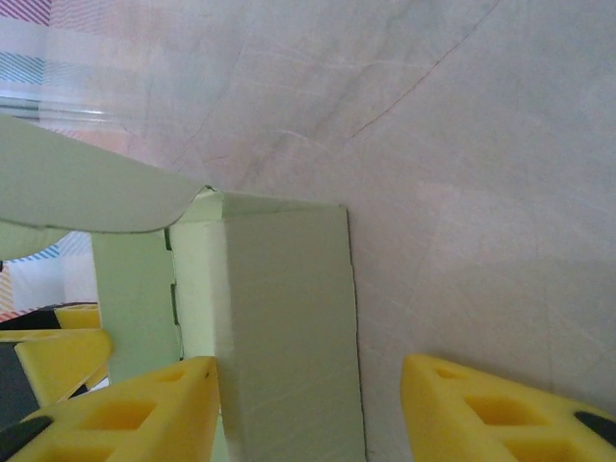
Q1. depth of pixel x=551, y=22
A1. It's about 7cm away.

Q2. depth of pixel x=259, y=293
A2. It's about 9cm away.

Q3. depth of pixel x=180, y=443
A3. It's about 7cm away.

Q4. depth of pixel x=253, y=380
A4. It's about 9cm away.

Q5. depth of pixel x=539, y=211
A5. It's about 7cm away.

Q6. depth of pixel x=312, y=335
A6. It's about 10cm away.

